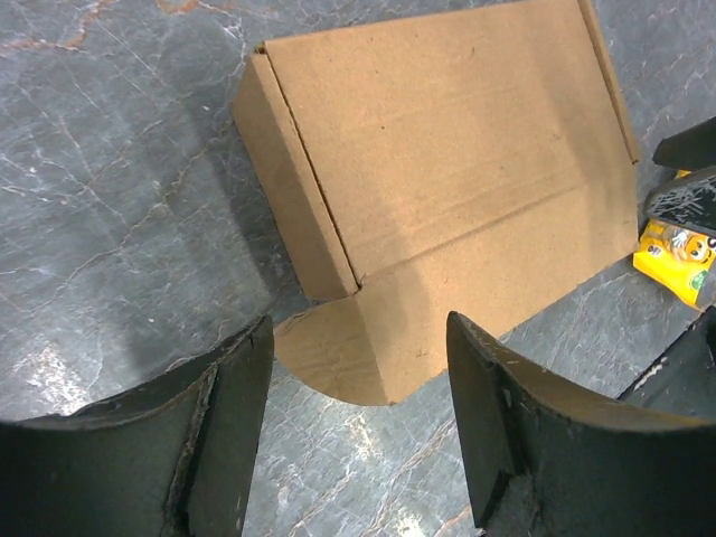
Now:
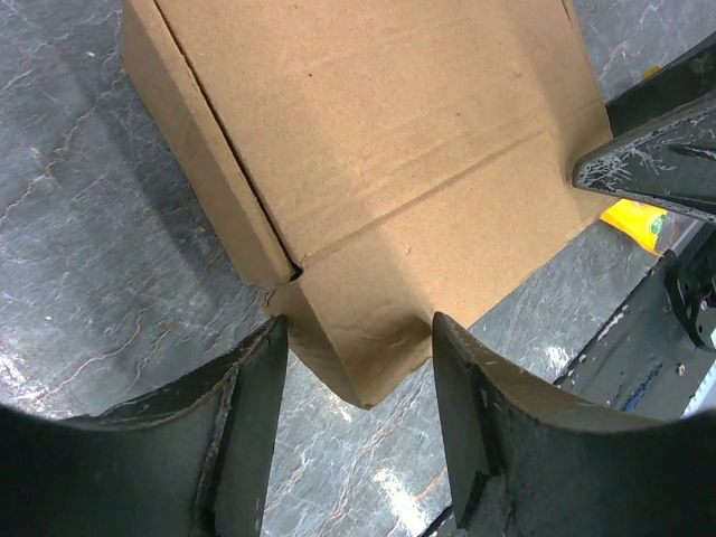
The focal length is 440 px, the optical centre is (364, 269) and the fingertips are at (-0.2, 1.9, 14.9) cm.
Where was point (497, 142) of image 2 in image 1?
[533, 194]
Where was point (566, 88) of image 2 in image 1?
[600, 151]
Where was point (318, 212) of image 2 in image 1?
[378, 239]
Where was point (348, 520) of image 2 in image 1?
[384, 535]
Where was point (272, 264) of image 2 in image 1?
[340, 280]
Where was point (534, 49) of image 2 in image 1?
[573, 116]
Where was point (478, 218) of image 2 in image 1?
[506, 258]
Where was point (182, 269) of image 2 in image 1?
[260, 288]
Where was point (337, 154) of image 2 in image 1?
[398, 194]
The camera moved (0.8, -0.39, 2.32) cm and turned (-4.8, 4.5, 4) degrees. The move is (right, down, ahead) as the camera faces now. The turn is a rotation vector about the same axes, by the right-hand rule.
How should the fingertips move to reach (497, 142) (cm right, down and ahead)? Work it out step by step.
Match in image 1: (533, 194)
Lens distortion: small
With the camera's turn undone = (533, 194) rotated by (4.8, -4.5, -4) degrees = (490, 148)
Shift in x = 490 - 497 = -7 px, too small to triangulate
Depth by eye ≈ 17.3 cm
Right of the camera = (x - centre x) * depth / focal length = (497 - 364) * 17.3 / 440 = 5.2 cm
Down from the camera = (y - centre y) * depth / focal length = (142 - 269) * 17.3 / 440 = -5.0 cm
Offset = (right, down, depth) - fingertips = (5.2, -5.0, 17.3) - (-0.2, 1.9, 14.9) = (5.4, -6.9, 2.4) cm
Between the fingers? no
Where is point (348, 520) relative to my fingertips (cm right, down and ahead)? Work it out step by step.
Match in image 1: (384, 535)
Lens distortion: small
With the camera's turn undone = (384, 535) rotated by (4.8, -4.5, -4) degrees = (366, 486)
Shift in y = 486 - 520 = -34 px
Pixels from centre = 486 - 269 = 217 px
Depth = (focal length * move down - pixels from centre * move ahead) / shift = (440 * (-0.39) - 217 * 2.32) / (-34) = (-171.6 - 503.44) / (-34) = -675.04 / (-34) = 19.9 cm
Right of the camera ≈ -0.8 cm
Down from the camera ≈ 11.5 cm
Offset = (right, down, depth) - fingertips = (-0.8, 11.5, 19.9) - (-0.2, 1.9, 14.9) = (-0.6, 9.6, 5.0) cm
Between the fingers? no
